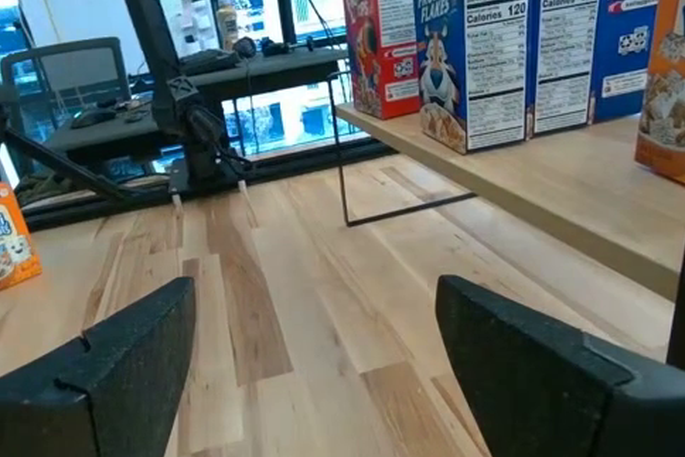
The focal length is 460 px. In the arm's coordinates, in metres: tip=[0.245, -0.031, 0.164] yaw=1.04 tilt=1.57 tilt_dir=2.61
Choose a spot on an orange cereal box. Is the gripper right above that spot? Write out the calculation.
Orange cereal box: pixel (680, 145)
Spot straight below the gripper: below the image
Offset right in the image ≈ 0.164 m
Offset up in the image ≈ 0.102 m
Image right, in the arm's axes = (cos(yaw), sin(yaw)) = (cos(1.04), sin(1.04)) = (0.506, 0.862)
Image up, in the arm's axes = (-sin(yaw), cos(yaw)) = (-0.862, 0.506)
Move = offset right × image right + offset up × image up = 0.164 × (0.506, 0.862) + 0.102 × (-0.862, 0.506) = (-0.005, 0.193) m
Target = tip + move = (0.245, -0.031) + (-0.005, 0.193) = (0.240, 0.162) m
Distance to move = √((-0.005)² + 0.193²) = 0.193 m
Lined up (within 0.02 m)? 0.193 ≥ 0.02, so no
